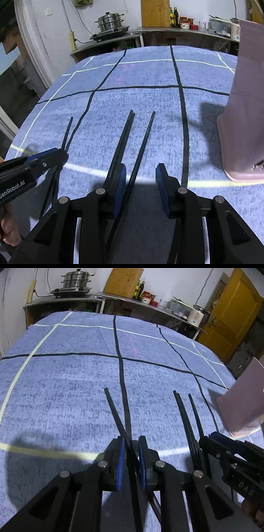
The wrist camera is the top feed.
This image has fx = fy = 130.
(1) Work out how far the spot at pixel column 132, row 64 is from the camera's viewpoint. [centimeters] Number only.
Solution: 30
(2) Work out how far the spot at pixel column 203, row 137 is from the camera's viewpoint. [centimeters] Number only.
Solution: 13
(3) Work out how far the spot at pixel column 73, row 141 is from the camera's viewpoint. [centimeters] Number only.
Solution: 17
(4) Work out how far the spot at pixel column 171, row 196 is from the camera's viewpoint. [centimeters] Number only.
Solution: 7
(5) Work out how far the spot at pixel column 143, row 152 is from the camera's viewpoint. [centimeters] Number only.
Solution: 14
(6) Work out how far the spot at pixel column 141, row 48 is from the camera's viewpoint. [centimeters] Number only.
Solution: 38
